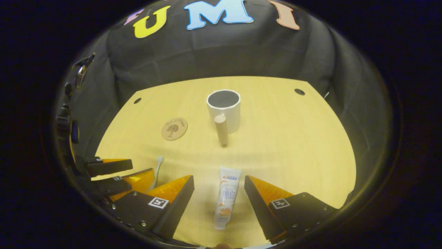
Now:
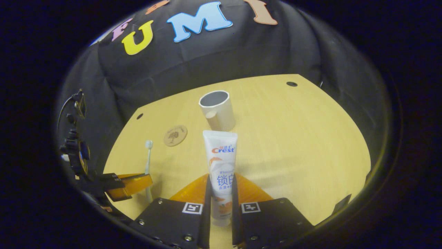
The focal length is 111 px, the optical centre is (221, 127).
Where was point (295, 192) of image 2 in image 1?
hidden
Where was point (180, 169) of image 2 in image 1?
[178, 166]
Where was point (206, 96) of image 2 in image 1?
[214, 94]
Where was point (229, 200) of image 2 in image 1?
[228, 206]
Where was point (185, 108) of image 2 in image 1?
[187, 99]
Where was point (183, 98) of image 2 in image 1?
[186, 88]
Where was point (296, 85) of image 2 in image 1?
[303, 93]
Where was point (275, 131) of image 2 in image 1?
[276, 139]
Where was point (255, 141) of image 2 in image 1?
[256, 147]
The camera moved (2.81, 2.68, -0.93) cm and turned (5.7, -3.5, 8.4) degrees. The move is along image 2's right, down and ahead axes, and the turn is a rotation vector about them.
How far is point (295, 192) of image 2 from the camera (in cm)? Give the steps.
In image 1: hidden, so can't triangulate
Depth ≈ 14.0 cm
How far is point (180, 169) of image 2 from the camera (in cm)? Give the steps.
In image 1: (178, 166)
Lens distortion: too large to triangulate
Depth ≈ 24.6 cm
